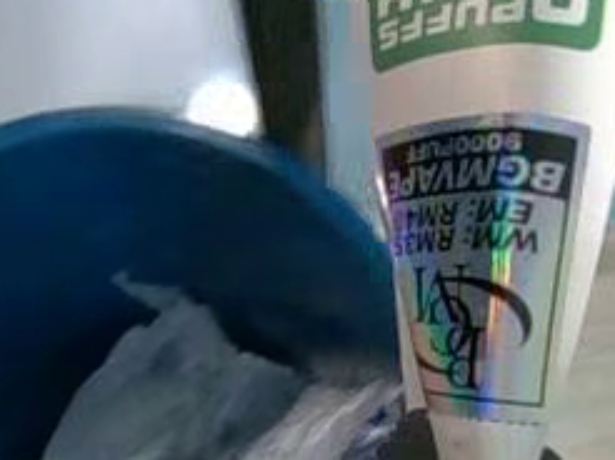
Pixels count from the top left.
**How far does the shiny foil sticker at (483, 186) extend at its longest? Answer in a sentence.**
At full length, the shiny foil sticker at (483, 186) measures close to 21 millimeters.

**Could you tell me whether the shiny foil sticker at (483, 186) would fit into a gap 30 millimeters wide? Reply YES or NO.**
YES

**Say the depth of the shiny foil sticker at (483, 186). Answer in a sentence.**
Along the camera's viewing axis, the shiny foil sticker at (483, 186) is 69 millimeters out.

